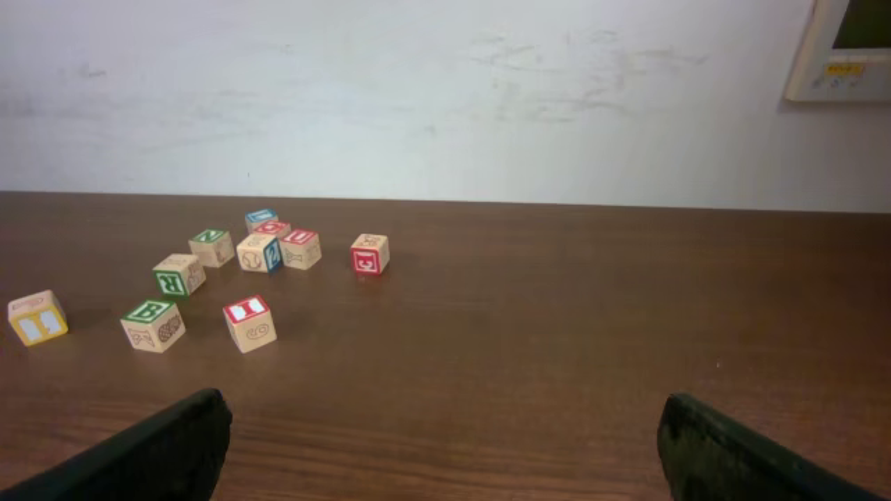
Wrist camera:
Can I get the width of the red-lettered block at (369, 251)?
Approx. 0.039 meters
